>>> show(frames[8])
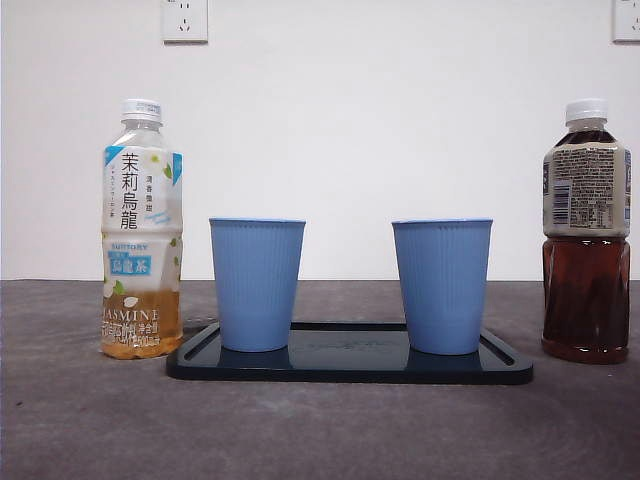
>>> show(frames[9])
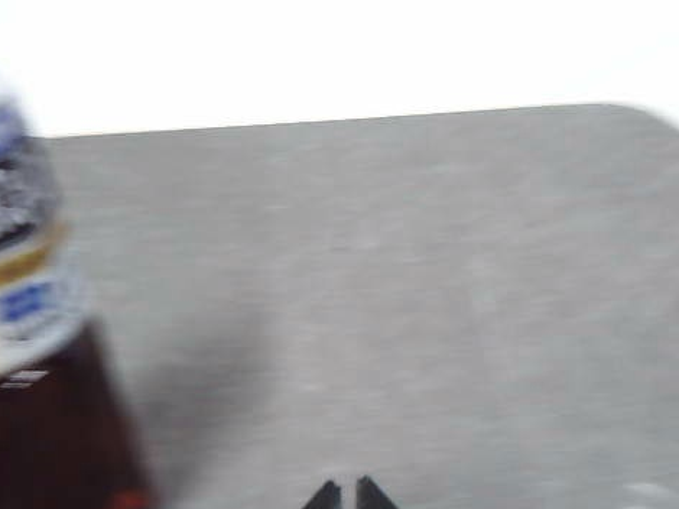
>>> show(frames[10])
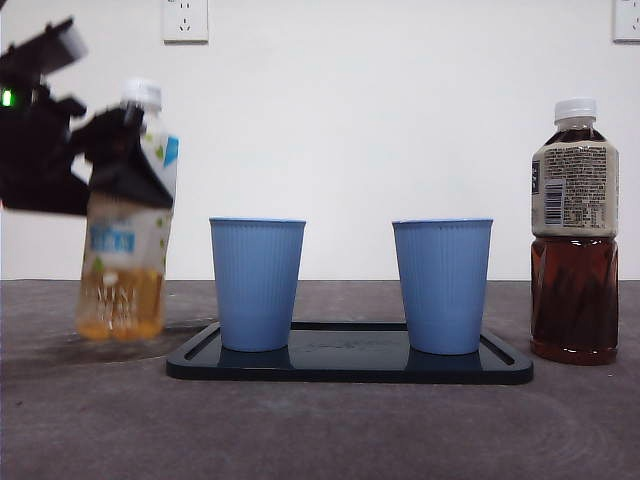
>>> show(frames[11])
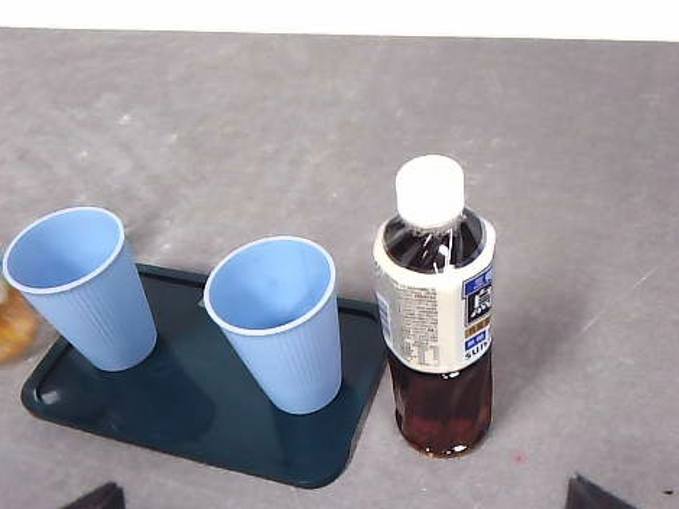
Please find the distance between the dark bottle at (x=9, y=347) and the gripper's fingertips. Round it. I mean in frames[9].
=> 12 cm
